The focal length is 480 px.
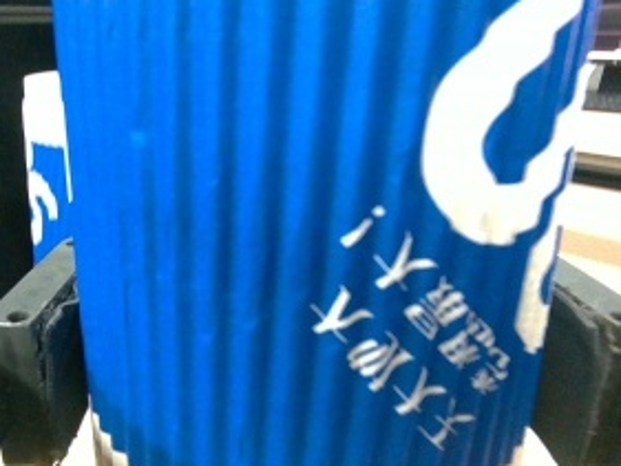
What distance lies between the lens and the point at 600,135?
50.88 inches

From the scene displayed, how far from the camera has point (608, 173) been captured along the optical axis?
1.07 metres

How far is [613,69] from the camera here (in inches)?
69.48

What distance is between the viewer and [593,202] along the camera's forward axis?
54.92 inches

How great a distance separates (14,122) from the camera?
114.2 cm

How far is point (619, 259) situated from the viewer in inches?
54.99

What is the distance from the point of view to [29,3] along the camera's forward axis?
109.3cm

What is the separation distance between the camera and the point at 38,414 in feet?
0.21

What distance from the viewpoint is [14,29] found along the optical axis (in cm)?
108.5
